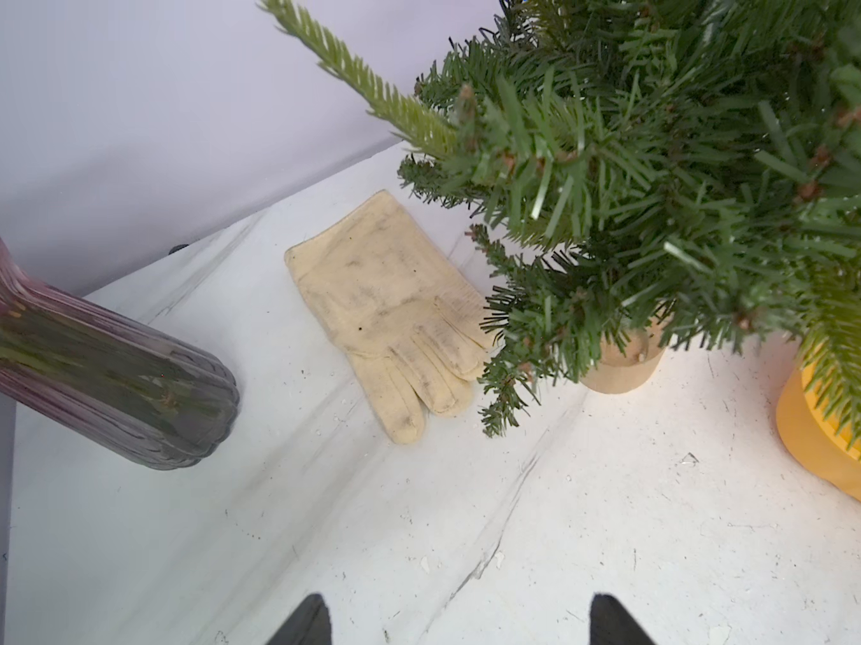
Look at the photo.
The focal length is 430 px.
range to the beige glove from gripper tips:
33.9 centimeters.
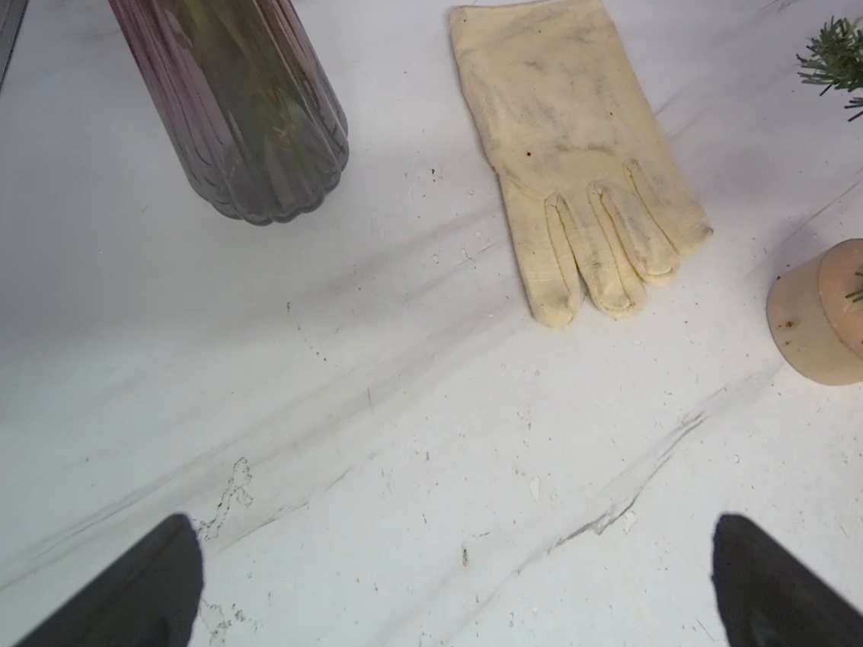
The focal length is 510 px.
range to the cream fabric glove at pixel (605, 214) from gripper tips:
28.5 centimeters.
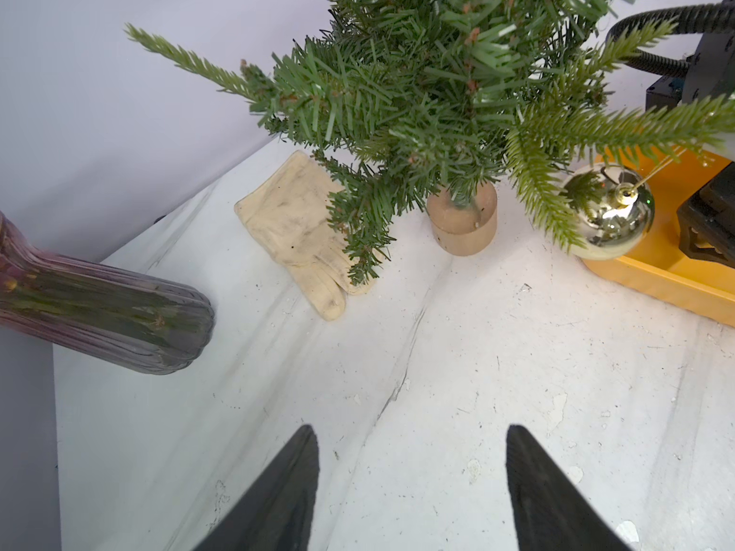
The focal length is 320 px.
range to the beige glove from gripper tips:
42.6 centimeters.
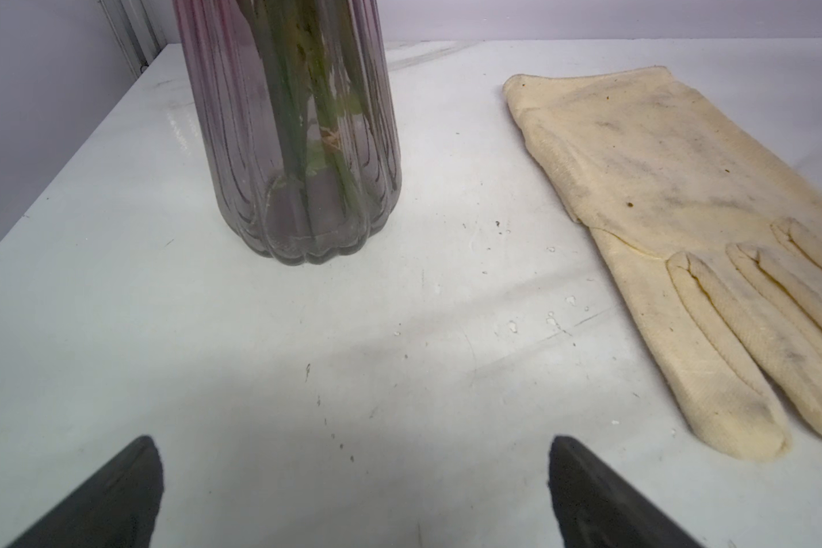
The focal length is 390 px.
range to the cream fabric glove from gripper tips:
20.7 centimeters.
